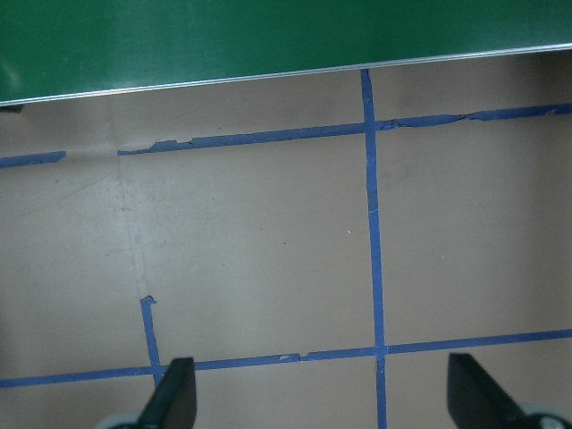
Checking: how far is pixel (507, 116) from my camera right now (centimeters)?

41.0 cm

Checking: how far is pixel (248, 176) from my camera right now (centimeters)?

41.9 cm

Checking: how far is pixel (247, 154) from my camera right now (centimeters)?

41.5 cm

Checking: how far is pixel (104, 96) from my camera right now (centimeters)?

40.3 cm

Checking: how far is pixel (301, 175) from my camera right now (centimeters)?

41.9 cm

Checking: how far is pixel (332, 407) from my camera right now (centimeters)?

46.9 cm

